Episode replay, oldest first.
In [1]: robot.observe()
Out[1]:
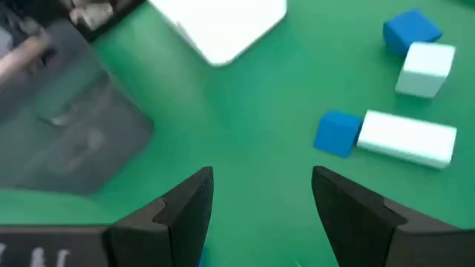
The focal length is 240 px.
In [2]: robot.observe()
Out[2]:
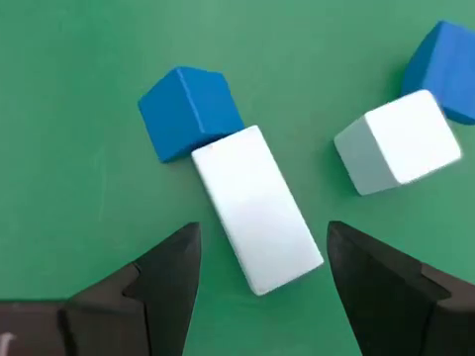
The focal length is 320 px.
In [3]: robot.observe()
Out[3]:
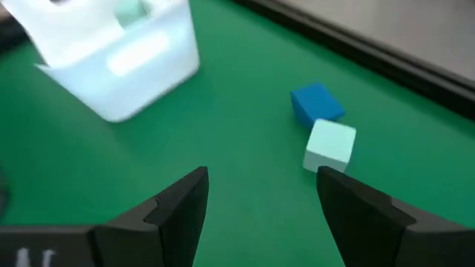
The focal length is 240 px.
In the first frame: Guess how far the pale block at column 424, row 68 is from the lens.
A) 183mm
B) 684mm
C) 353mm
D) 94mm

A) 183mm

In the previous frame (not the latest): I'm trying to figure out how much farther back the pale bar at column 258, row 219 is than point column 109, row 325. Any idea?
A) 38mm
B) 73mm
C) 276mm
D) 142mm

B) 73mm

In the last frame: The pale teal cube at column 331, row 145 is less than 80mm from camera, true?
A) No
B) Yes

A) No

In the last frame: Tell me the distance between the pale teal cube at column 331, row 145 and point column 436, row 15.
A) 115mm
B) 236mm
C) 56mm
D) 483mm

B) 236mm

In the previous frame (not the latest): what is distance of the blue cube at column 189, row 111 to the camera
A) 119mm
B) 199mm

A) 119mm

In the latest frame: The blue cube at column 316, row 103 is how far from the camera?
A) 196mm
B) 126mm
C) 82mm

A) 196mm

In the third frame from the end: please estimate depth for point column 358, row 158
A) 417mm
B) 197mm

B) 197mm

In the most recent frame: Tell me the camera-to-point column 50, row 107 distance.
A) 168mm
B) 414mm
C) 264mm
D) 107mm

C) 264mm

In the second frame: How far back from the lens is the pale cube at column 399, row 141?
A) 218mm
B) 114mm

B) 114mm

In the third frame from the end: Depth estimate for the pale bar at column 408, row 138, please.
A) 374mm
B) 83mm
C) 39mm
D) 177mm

D) 177mm

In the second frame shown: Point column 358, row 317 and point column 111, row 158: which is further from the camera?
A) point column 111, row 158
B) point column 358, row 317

A) point column 111, row 158

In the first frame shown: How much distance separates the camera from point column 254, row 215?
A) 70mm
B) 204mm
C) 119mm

B) 204mm

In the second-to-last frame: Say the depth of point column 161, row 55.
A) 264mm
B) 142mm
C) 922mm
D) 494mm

B) 142mm

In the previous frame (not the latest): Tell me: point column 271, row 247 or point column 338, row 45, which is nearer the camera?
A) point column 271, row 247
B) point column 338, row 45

A) point column 271, row 247

